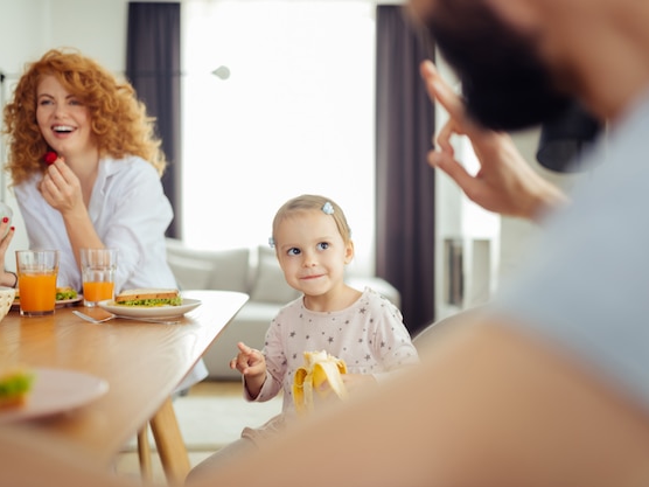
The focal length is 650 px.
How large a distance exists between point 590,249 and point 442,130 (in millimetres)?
610

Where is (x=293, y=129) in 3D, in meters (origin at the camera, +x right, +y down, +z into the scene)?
(-0.29, -1.06, 6.06)

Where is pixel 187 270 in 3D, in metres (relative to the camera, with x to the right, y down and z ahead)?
(-1.11, 0.22, 5.28)

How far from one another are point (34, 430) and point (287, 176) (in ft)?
18.1

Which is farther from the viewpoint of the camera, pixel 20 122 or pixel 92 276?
pixel 20 122

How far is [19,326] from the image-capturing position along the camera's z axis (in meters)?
1.31

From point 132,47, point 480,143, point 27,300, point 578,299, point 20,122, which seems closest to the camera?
point 578,299

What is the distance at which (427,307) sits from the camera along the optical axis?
620 cm

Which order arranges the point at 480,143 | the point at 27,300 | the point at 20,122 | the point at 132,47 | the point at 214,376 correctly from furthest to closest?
the point at 132,47, the point at 214,376, the point at 20,122, the point at 27,300, the point at 480,143

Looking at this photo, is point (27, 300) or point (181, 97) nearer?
point (27, 300)

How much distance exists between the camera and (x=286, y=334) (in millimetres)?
1702

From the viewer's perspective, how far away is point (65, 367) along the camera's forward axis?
2.96ft

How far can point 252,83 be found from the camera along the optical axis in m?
6.02

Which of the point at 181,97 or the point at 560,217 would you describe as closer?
the point at 560,217

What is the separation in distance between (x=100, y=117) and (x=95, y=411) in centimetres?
179

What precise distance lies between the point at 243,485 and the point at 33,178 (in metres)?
2.23

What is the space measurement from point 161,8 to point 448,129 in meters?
5.68

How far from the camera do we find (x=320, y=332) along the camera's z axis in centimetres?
164

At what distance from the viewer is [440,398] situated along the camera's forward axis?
31 cm

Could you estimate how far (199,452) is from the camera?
2.91m

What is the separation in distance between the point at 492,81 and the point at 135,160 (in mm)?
1943

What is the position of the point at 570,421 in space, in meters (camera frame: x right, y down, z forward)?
(0.11, 0.08, 0.29)

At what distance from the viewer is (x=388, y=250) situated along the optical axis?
6.16 metres
